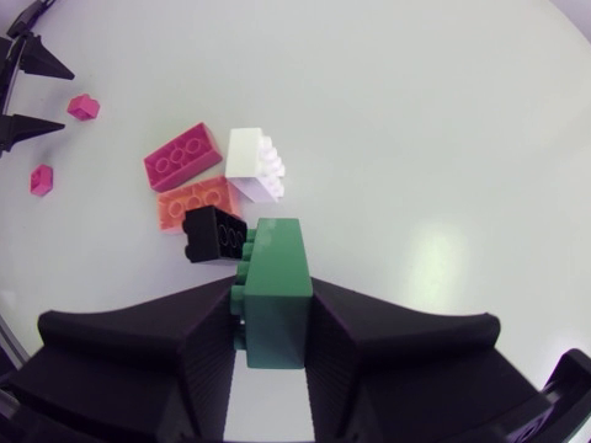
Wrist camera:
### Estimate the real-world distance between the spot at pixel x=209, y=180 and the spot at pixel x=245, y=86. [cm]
10.3 cm.

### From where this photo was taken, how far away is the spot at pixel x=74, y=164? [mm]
258 mm.

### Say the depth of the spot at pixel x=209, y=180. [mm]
198 mm.

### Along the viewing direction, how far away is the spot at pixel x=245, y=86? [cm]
23.5 cm.

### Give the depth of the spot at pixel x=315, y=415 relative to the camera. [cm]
8.3 cm.

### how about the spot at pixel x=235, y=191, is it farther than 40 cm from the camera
No.

